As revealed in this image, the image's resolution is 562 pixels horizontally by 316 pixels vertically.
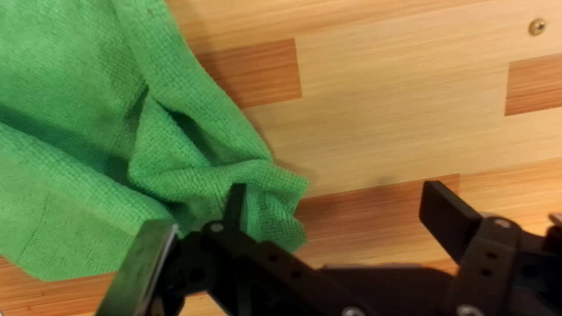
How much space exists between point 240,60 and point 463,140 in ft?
0.418

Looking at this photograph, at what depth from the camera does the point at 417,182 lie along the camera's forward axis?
0.608ft

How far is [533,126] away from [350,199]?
0.106 metres

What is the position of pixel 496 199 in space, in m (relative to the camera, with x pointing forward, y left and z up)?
(0.190, -0.127, -0.024)

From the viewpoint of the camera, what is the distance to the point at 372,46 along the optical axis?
159mm

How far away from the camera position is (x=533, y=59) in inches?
6.40

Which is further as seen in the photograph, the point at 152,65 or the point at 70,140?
the point at 70,140

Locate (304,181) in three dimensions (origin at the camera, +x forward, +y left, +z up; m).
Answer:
(0.169, -0.012, -0.012)

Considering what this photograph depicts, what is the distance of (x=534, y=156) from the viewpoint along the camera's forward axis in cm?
18.1

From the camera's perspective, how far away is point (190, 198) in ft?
0.534

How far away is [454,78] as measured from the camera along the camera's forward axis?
16.5cm

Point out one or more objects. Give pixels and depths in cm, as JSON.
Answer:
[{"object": "cloth", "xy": [175, 145], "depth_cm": 15.5}]

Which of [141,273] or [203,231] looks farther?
[203,231]

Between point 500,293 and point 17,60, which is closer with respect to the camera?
point 500,293

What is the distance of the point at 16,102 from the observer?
154 millimetres

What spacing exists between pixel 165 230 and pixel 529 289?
0.430 feet

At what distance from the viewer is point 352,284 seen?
8.9cm

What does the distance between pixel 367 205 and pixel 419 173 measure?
0.112 ft
